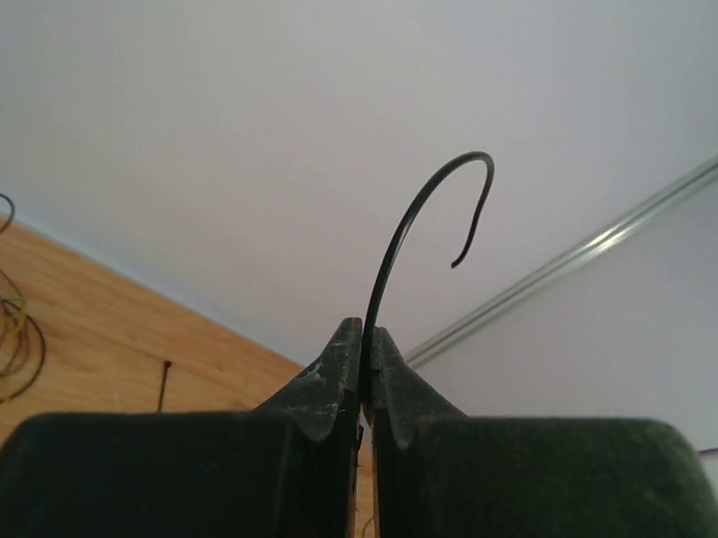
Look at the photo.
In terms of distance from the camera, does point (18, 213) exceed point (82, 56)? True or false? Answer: true
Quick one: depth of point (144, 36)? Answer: 48.2 cm
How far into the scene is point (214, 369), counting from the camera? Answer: 70.0 cm
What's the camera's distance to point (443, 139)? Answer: 67.2 cm
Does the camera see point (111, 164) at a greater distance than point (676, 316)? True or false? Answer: false
